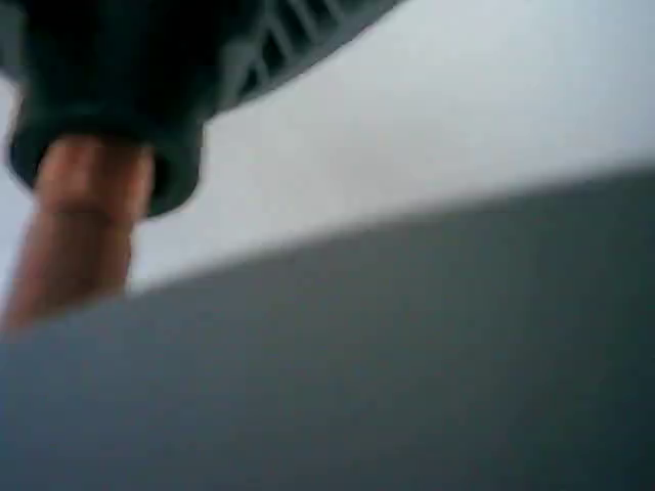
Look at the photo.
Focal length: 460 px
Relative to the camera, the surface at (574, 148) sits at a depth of 12.6 in.
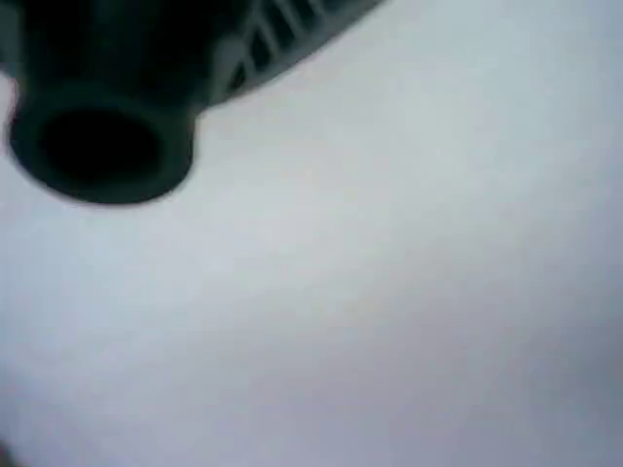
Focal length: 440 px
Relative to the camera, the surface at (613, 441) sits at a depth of 7.5 in.
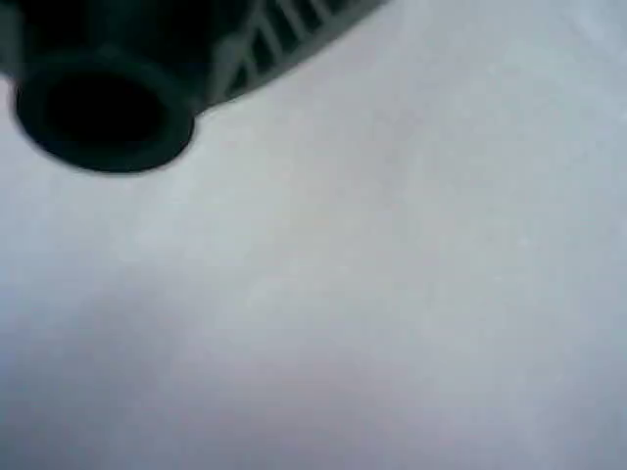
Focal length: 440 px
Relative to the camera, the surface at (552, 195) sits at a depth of 6.6 in.
